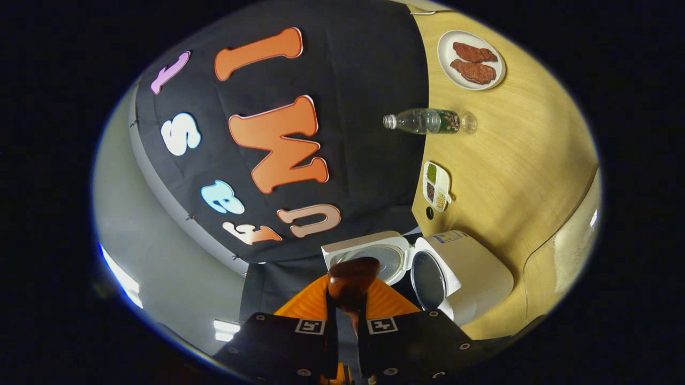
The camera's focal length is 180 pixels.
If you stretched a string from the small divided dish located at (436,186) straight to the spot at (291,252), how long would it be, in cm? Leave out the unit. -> 78.8
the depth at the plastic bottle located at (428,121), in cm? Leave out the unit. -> 26.6
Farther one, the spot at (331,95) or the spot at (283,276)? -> spot at (283,276)
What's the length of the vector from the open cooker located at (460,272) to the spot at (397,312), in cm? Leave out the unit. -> 22.5
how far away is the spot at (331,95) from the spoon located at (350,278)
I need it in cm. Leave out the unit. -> 50.0
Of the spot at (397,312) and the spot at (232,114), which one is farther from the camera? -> spot at (232,114)
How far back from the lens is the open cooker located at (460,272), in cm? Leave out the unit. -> 20.8
